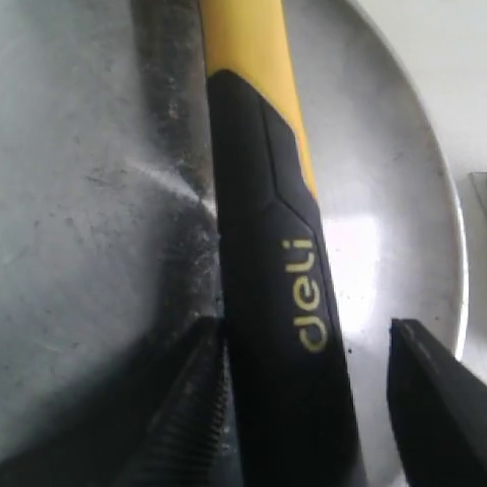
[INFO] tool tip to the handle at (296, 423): 1.8 cm.
